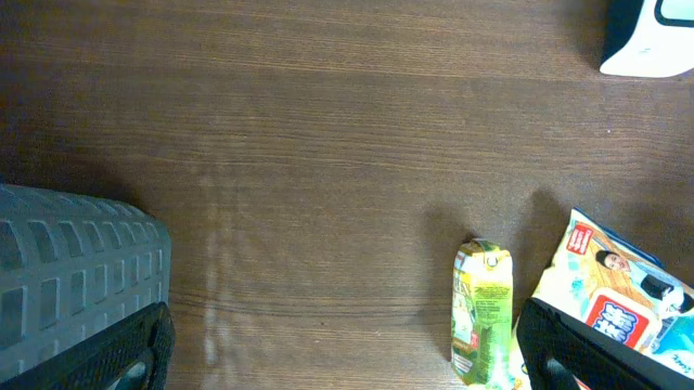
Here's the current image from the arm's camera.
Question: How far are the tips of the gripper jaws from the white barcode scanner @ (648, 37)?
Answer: 16.5 inches.

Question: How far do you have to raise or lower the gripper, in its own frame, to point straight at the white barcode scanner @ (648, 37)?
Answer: 2.4 inches up.

